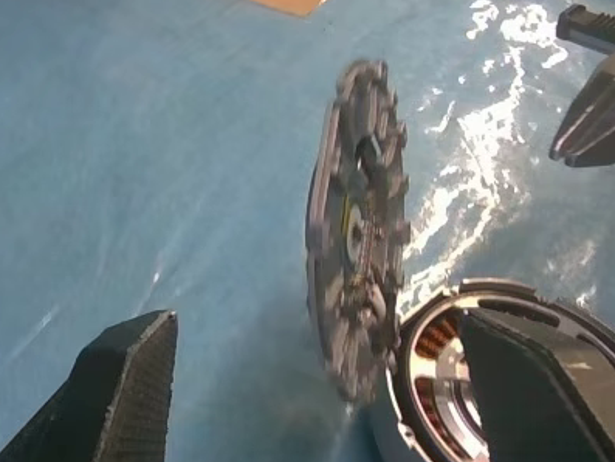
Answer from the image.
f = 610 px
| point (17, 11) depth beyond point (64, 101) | 61 mm |
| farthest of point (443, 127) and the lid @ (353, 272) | point (443, 127) |
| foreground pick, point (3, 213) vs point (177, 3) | point (3, 213) |
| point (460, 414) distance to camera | 192 mm |
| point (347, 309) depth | 160 mm |
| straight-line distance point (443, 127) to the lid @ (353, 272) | 219 mm |
